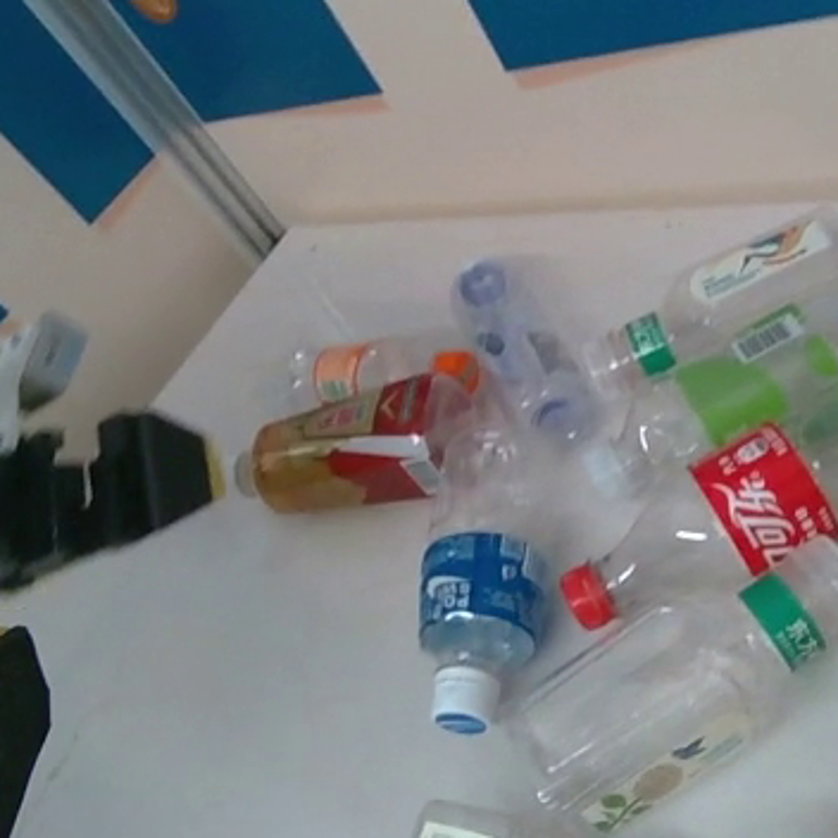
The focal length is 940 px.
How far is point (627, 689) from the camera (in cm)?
38.5
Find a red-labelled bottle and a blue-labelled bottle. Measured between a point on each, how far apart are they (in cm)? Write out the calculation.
Red-labelled bottle: pixel (753, 510), depth ≈ 41.4 cm
Blue-labelled bottle: pixel (482, 593), depth ≈ 45.1 cm
Gap across the image ≈ 12.9 cm
Depth gap = 45.1 - 41.4 = 3.7 cm
Distance = sqrt(gap across the image^2 + depth gap^2) = sqrt(12.9^2 + 3.7^2) = 13.4 cm
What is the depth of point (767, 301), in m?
0.50
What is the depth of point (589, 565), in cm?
44.9
